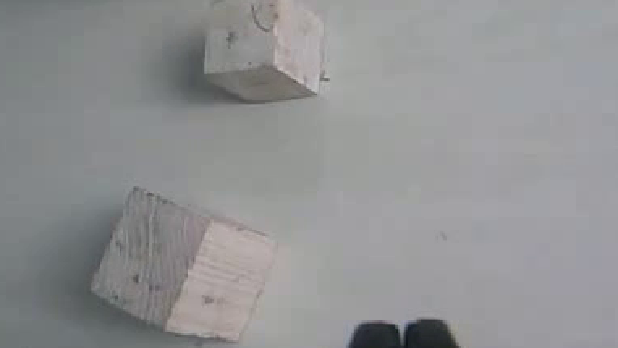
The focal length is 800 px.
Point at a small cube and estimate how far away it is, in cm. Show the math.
Location: (185, 271)
Endpoints: (111, 239), (256, 299)
Span in the image = √((256 − 111)² + (299 − 239)²) = 157 px
Actual span ≈ 6.8 cm
Depth = focal length × actual span ÷ span in the image = 800 × 6.8 ÷ 157 = 34.6 cm
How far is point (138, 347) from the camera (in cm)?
39.1
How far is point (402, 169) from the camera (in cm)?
34.9
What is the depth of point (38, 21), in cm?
50.0
